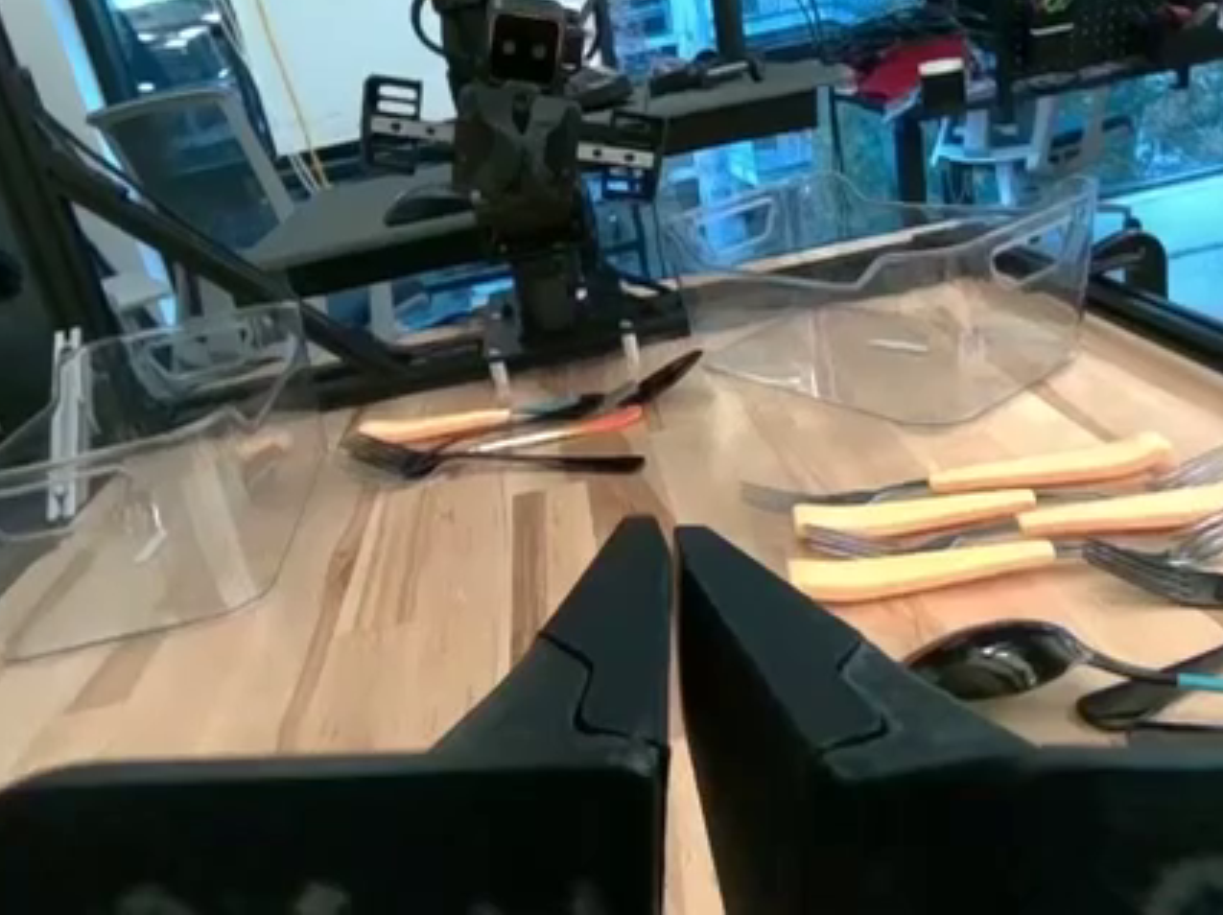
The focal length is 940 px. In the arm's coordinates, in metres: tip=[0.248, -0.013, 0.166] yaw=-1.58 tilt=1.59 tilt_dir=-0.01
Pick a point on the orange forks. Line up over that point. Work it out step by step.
Orange forks: at (1014, 496)
Going straight down, the gripper lands: below the image
Offset right in the image ~ 0.153 m
Offset up in the image ~ 0.294 m
Image right, in the arm's axes = (cos(yaw), sin(yaw)) = (cos(-1.58), sin(-1.58)) = (-0.009, -1.000)
Image up, in the arm's axes = (-sin(yaw), cos(yaw)) = (1.000, -0.009)
Move = offset right * image right + offset up * image up = 0.153 * (-0.009, -1.000) + 0.294 * (1.000, -0.009) = (0.293, -0.156) m
Goal = tip + move = (0.248, -0.013) + (0.293, -0.156) = (0.541, -0.169) m
Length of the move = sqrt(0.293**2 + (-0.156)**2) = 0.332 m
Lined up to begin with (within 0.02 m)? 0.332 >= 0.02, so no
